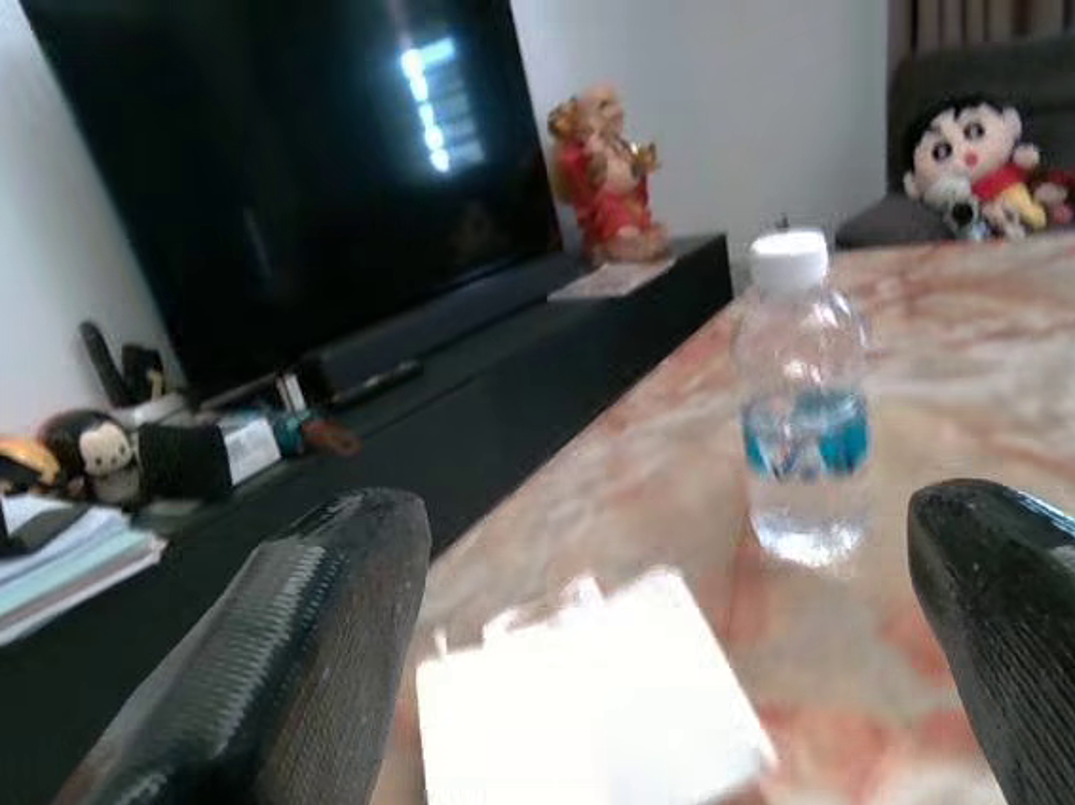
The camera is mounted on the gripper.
the bottle width estimate	5.0 cm
the paper located at (580, 739)/the bottle closer to camera	the paper
the bottle length estimate	14.7 cm
